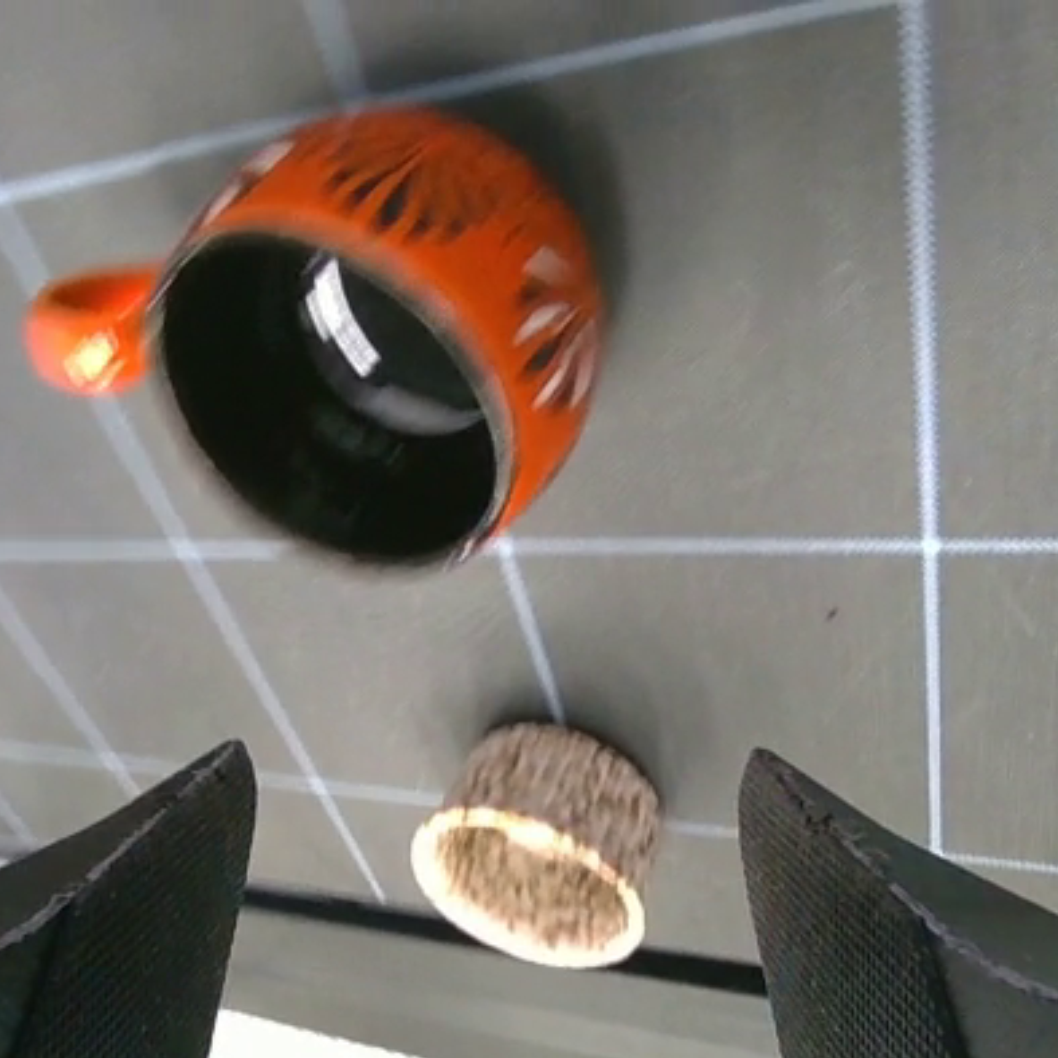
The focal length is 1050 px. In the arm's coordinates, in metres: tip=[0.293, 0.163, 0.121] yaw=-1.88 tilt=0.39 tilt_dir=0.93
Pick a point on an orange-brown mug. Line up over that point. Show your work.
Orange-brown mug: pixel (377, 320)
Going straight down, the gripper lands at: (692, 395)
Offset right in the image ≈ -0.065 m
Offset up in the image ≈ 0.014 m
Image right, in the arm's axes = (cos(yaw), sin(yaw)) = (cos(-1.88), sin(-1.88)) = (-0.304, -0.953)
Image up, in the arm's axes = (-sin(yaw), cos(yaw)) = (0.953, -0.304)
Move = offset right · image right + offset up · image up = -0.065 · (-0.304, -0.953) + 0.014 · (0.953, -0.304) = (0.033, 0.058) m
Target = tip + move = (0.293, 0.163) + (0.033, 0.058) = (0.326, 0.221) m
Distance to move = √(0.033² + 0.058²) = 0.067 m
Lined up before the move (within 0.02 m)? 0.067 ≥ 0.02, so no
